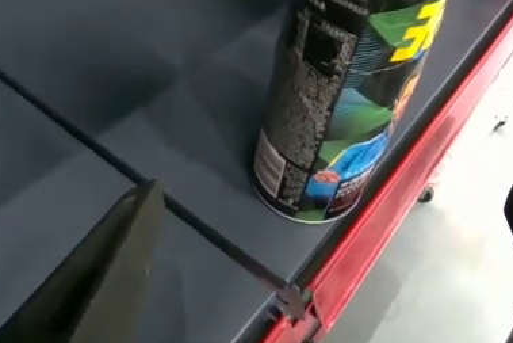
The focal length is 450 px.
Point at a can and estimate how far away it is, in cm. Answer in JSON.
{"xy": [366, 8], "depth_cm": 14.1}
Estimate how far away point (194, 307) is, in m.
0.213
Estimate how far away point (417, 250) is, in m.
1.373
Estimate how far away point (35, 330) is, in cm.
7.7
